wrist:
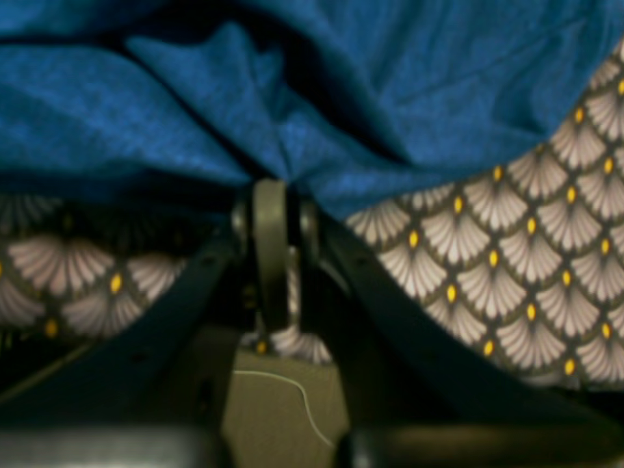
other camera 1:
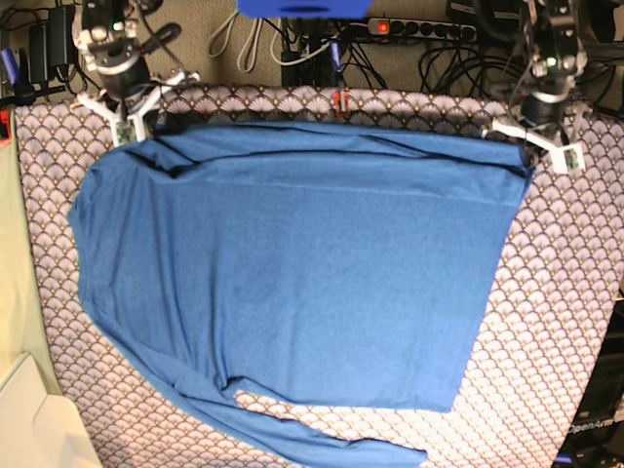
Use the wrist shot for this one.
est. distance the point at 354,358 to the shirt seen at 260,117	7.9 centimeters.
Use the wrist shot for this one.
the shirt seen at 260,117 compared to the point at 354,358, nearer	The point at 354,358.
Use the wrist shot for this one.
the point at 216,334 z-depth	7.6 centimeters.
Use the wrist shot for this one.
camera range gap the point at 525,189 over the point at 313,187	4.7 centimeters.
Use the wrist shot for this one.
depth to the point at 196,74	11.4 centimeters.
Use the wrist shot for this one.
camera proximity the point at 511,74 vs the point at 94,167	The point at 94,167.
